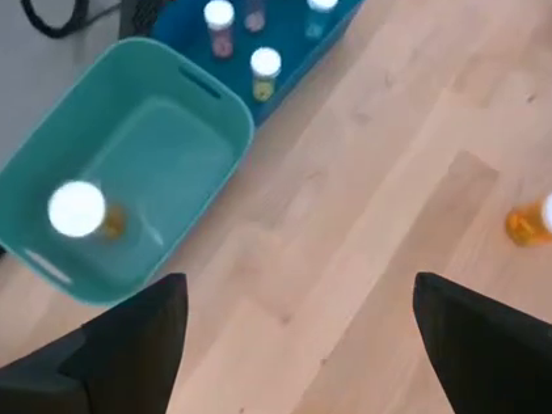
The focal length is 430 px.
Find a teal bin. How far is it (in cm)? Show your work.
Location: (28, 197)
Edges: (48, 115), (190, 227)
Size in the image = sqrt((190 - 48)**2 + (227 - 115)**2) = 181 px
Actual size ~ 15.2 cm
Distance from the camera = focal length * actual size / size in the image = 430 * 15.2 / 181 = 36.1 cm
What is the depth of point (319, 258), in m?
0.405
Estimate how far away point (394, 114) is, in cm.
43.6
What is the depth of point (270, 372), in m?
0.384
